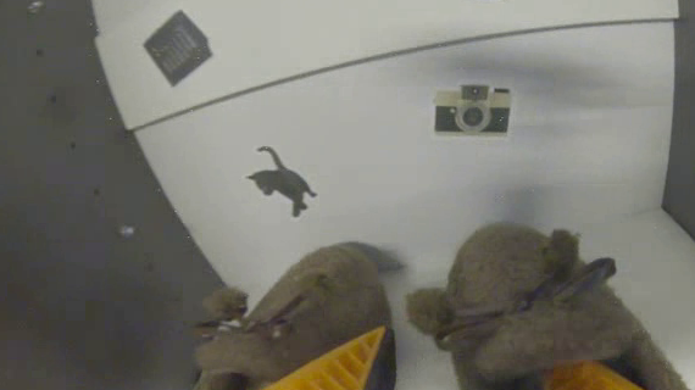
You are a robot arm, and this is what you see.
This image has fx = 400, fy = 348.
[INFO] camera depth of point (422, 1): 180 mm
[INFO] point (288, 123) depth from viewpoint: 227 mm
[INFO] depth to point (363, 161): 236 mm
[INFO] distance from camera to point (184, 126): 234 mm
